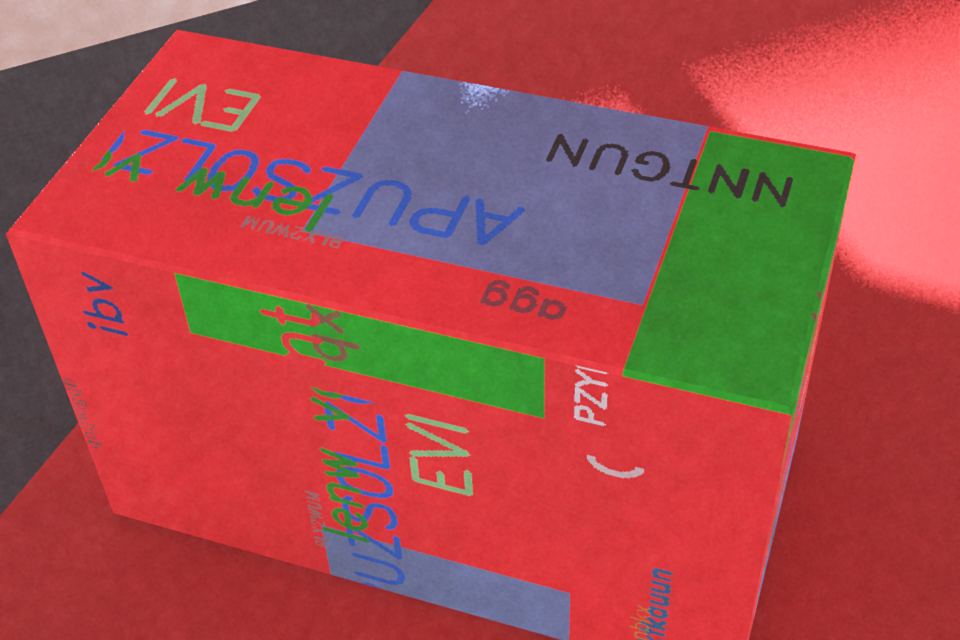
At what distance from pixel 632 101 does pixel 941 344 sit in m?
0.109

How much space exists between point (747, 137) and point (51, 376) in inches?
7.05

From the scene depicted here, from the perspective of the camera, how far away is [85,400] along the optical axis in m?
0.253

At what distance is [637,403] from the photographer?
20.2 centimetres

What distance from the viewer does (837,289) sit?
31.8 centimetres

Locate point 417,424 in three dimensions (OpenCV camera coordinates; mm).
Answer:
(-10, 17, 224)

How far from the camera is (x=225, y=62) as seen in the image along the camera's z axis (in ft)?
0.832

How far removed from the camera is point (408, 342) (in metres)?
0.210

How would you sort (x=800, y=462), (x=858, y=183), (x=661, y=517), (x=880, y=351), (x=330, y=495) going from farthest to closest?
(x=858, y=183) > (x=880, y=351) > (x=800, y=462) > (x=330, y=495) > (x=661, y=517)

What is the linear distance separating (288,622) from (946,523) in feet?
0.426

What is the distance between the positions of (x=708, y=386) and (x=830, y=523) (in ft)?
0.300

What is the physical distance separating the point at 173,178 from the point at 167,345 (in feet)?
0.092

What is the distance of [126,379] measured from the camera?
0.243m

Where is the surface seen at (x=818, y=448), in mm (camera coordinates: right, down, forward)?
(70, 27, 286)

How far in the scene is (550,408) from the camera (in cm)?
21.0

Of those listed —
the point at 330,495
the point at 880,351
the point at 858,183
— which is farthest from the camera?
the point at 858,183

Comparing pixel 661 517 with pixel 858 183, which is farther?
pixel 858 183

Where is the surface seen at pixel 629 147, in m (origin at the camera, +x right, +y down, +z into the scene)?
(0.025, -0.029, 0.233)

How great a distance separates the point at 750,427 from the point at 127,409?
115mm

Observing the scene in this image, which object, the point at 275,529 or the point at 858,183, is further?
the point at 858,183

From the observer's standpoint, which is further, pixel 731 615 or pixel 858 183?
pixel 858 183

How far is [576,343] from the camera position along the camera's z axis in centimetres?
20.2

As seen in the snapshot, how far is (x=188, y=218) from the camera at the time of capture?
224 mm
